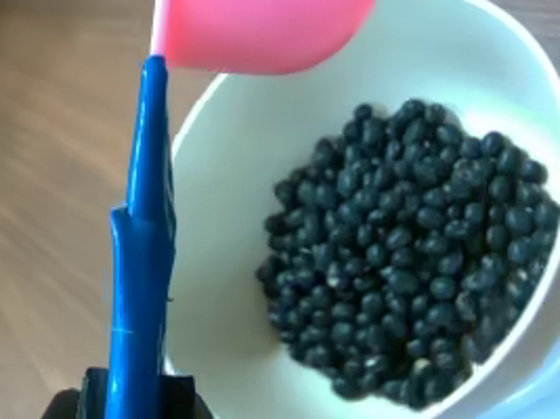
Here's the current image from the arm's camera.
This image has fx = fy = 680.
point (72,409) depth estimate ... 8.1 cm
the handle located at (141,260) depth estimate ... 8.5 cm
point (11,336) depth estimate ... 52.9 cm
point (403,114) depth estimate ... 29.6 cm
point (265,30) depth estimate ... 12.1 cm
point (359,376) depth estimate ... 27.5 cm
